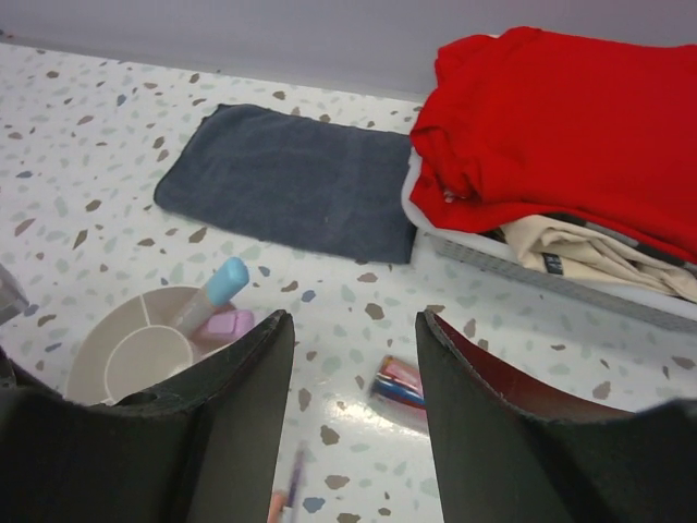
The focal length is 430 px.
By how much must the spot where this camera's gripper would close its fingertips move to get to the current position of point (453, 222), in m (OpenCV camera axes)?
(0.081, -0.055, 0.205)

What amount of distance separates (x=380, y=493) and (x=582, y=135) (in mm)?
344

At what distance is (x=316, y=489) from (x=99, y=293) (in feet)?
0.995

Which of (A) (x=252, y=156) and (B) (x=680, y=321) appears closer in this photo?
(B) (x=680, y=321)

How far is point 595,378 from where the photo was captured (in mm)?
406

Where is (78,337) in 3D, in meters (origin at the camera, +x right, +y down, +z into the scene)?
(-0.284, 0.071, 0.433)

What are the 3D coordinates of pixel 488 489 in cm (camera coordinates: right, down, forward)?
(2.2, 3.7, 7.1)

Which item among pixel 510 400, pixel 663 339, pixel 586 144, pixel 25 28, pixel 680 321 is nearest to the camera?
pixel 510 400

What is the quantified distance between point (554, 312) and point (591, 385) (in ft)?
0.251

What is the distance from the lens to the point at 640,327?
0.426 meters

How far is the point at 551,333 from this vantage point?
1.397 ft

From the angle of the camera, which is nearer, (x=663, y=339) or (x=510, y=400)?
(x=510, y=400)

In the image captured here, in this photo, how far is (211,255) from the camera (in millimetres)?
471

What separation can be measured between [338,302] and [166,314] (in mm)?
165

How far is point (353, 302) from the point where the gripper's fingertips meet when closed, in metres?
0.296

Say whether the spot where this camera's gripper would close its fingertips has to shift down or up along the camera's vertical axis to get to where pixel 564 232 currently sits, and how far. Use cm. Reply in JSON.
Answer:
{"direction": "up", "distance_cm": 4.4}

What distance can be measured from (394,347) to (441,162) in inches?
7.11

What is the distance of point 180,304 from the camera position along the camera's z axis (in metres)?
0.360

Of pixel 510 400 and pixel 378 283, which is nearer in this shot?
pixel 510 400

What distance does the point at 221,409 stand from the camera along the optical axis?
7.4 centimetres

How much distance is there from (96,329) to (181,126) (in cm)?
31.9

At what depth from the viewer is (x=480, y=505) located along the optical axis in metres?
0.076

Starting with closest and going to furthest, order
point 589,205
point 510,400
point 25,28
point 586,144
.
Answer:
1. point 510,400
2. point 589,205
3. point 586,144
4. point 25,28

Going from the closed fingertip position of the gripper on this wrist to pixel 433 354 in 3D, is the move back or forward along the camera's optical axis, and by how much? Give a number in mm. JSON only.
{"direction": "back", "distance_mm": 32}

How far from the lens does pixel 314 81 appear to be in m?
0.586

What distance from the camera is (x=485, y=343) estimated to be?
0.423 m

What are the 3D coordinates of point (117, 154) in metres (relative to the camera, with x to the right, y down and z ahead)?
(-0.304, -0.144, 0.537)
